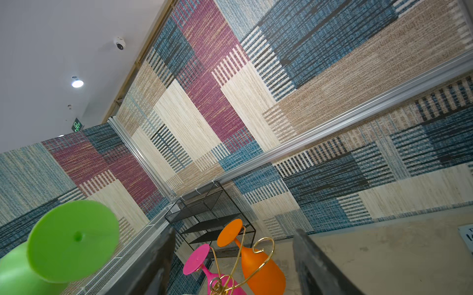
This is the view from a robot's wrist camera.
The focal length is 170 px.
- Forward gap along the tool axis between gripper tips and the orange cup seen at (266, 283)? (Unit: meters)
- 0.139 meters
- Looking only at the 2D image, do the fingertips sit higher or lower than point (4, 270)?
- higher
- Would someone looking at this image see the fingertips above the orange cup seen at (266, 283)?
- yes
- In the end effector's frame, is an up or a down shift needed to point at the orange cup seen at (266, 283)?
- down
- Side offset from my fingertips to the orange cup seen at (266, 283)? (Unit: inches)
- right by 3.0 inches
